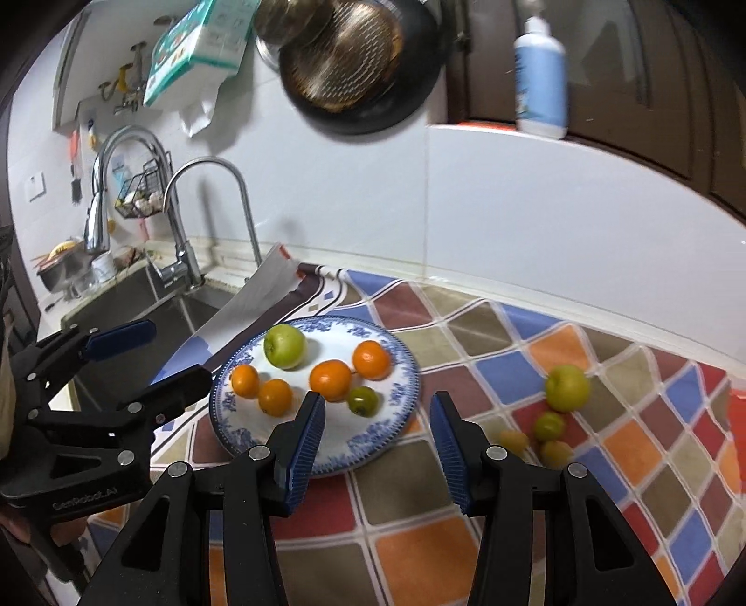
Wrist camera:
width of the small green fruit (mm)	27
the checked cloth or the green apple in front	checked cloth
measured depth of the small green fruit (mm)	247
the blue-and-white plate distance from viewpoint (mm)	263
